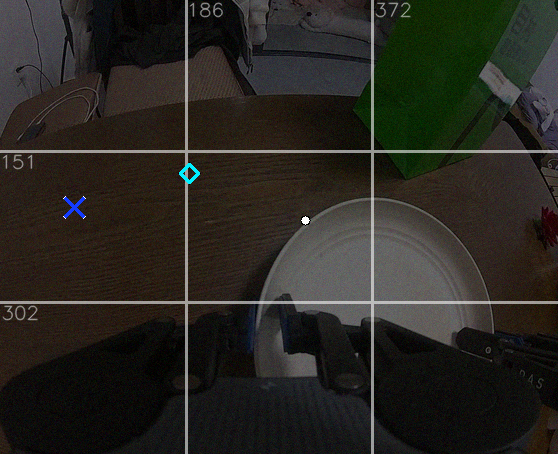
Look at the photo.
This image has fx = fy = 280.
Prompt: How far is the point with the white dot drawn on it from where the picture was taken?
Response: 22.3 centimeters.

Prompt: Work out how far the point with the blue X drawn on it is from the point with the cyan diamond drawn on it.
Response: 10.7 centimeters.

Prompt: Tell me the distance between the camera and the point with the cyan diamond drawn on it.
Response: 22.3 centimeters.

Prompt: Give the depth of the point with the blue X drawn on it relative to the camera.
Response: 18.9 centimeters.

